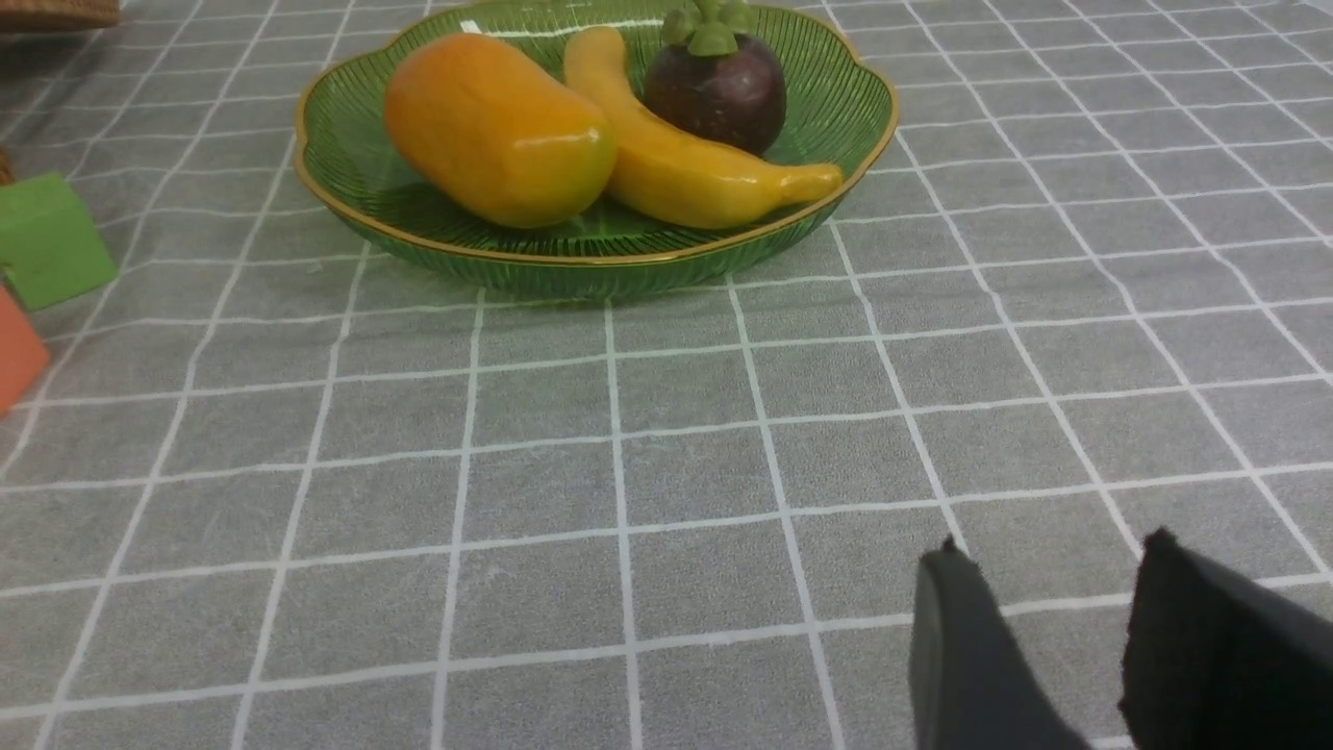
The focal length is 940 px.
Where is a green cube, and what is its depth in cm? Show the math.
Position in the image: (57, 264)
Endpoints: (16, 183), (72, 296)
Apparent size = √((72 − 16)² + (296 − 183)²) = 126 px
Actual size ≈ 4.6 cm
Distance from the camera = focal length × actual size ÷ apparent size = 940 × 4.6 ÷ 126 = 34.3 cm
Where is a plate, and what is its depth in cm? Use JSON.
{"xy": [576, 267], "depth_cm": 32.0}
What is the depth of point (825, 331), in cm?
34.8
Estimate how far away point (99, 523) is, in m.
0.289
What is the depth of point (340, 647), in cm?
25.5
